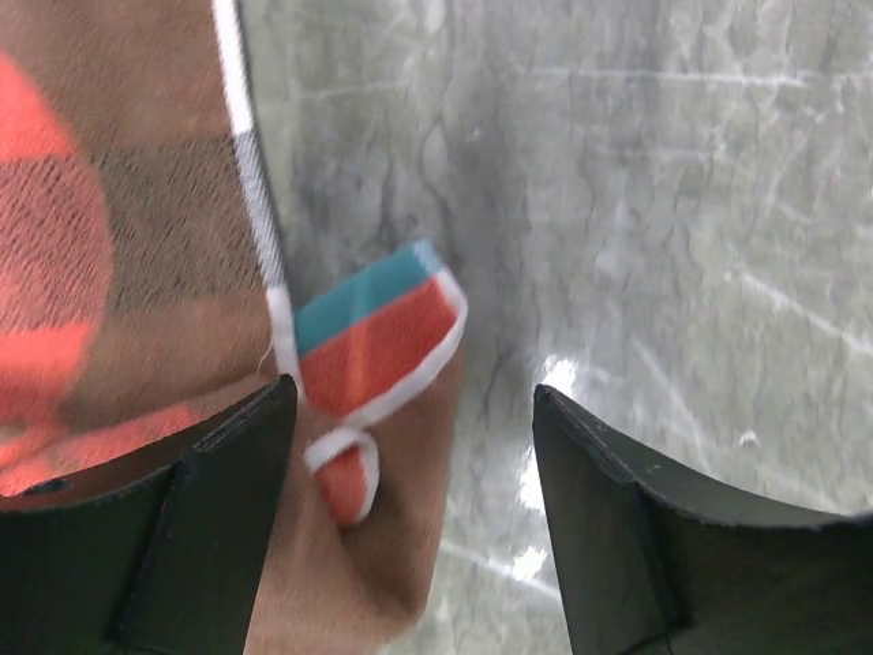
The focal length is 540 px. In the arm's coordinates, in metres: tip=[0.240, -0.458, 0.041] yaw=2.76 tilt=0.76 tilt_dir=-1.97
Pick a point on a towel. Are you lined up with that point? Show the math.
Towel: pixel (146, 314)
Going straight down, the gripper lands at: (415, 383)
Gap right in the image ≈ -0.081 m
Gap up in the image ≈ 0.020 m
Image right, in the arm's axes = (cos(yaw), sin(yaw)) = (cos(2.76), sin(2.76)) = (-0.928, 0.372)
Image up, in the arm's axes = (-sin(yaw), cos(yaw)) = (-0.372, -0.928)
Move = gap right × image right + gap up × image up = -0.081 × (-0.928, 0.372) + 0.020 × (-0.372, -0.928) = (0.068, -0.049) m
Goal = tip + move = (0.240, -0.458) + (0.068, -0.049) = (0.308, -0.507) m
Length of the move = √(0.068² + (-0.049)²) = 0.084 m
Lined up (within 0.02 m)? 0.084 ≥ 0.02, so no
